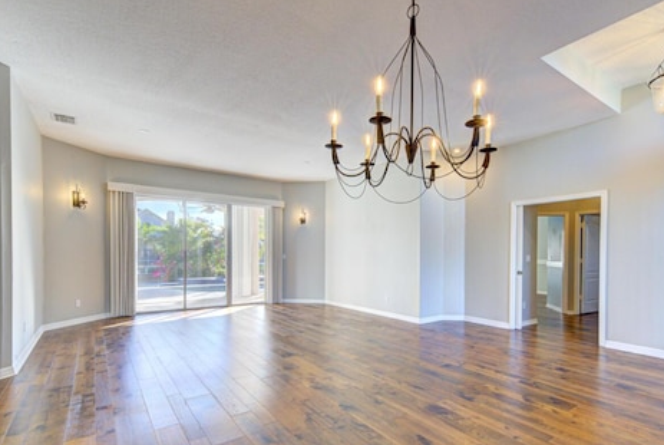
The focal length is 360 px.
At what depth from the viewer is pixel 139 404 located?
2.89 m

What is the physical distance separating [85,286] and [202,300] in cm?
197

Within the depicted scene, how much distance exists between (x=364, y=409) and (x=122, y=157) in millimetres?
6133

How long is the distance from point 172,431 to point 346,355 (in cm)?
203

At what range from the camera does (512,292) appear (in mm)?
5084

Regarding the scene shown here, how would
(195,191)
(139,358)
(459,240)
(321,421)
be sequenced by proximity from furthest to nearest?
(195,191) → (459,240) → (139,358) → (321,421)

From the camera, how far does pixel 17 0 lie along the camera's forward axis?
8.74 ft

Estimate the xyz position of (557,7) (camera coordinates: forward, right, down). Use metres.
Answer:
(2.25, 1.46, -1.37)

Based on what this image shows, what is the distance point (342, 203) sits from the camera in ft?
25.1

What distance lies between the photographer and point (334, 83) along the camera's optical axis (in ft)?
11.4

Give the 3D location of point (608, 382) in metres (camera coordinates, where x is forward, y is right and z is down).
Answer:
(2.90, 2.55, 1.47)

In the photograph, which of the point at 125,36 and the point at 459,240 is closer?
the point at 125,36

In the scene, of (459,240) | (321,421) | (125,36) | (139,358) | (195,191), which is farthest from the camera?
(195,191)

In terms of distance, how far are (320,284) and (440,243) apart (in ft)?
10.5

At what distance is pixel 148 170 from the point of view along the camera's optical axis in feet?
23.1

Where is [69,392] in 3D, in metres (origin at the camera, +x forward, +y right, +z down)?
(3.18, -2.16, 1.44)

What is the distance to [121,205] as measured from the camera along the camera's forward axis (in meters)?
6.69

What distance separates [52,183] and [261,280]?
13.0ft

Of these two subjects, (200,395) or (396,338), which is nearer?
(200,395)

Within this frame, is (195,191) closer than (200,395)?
No

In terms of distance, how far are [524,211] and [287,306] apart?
16.3 feet

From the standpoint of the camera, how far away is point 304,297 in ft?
26.8

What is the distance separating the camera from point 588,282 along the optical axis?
6358 millimetres
